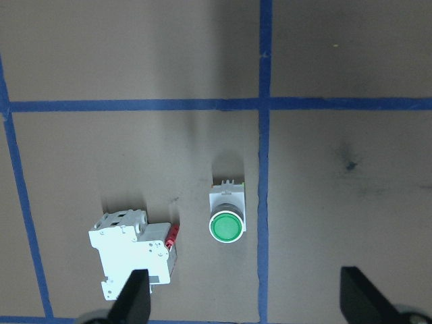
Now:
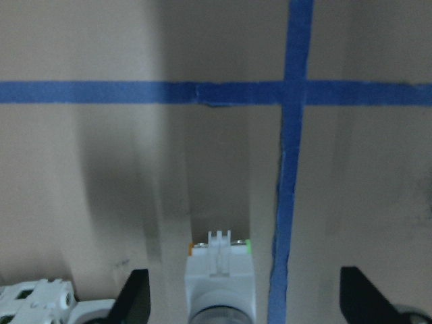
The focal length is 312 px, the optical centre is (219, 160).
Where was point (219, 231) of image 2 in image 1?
[227, 180]
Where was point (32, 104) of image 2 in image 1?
[135, 111]
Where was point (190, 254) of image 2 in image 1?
[211, 187]
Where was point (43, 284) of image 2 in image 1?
[131, 211]
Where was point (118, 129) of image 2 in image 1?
[176, 123]
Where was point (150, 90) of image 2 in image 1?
[192, 103]
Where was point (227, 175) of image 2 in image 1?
[231, 148]
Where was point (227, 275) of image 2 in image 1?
[230, 193]
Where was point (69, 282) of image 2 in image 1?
[144, 211]
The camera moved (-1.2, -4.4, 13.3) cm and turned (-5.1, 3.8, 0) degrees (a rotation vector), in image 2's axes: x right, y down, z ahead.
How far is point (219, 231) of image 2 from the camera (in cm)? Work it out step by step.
Match in image 1: (227, 180)
Lens distortion: small
Without the rotation = (227, 180) rotated by (5.1, -3.8, 0) degrees = (206, 152)
Parallax in y = 152 - 231 = -79 px
Pixels from centre = 152 - 160 = -8 px
Depth = (focal length * move down - pixels from centre * move ahead) / parallax = (312 * (-4.4) - (-8) * 13.3) / (-79) = (-1372.8 - (-106.4)) / (-79) = -1266.4 / (-79) = 16.0 cm
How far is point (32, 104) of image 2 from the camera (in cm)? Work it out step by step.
Match in image 1: (135, 111)
Lens distortion: small
Without the rotation = (135, 111) rotated by (5.1, -3.8, 0) degrees = (111, 81)
Parallax in x = 111 - 32 = 79 px
Pixels from centre = 111 - 219 = -108 px
Depth = (focal length * move right - pixels from centre * move ahead) / parallax = (312 * (-1.2) - (-108) * 13.3) / 79 = (-374.4 - (-1436.4)) / 79 = 1062 / 79 = 13.4 cm
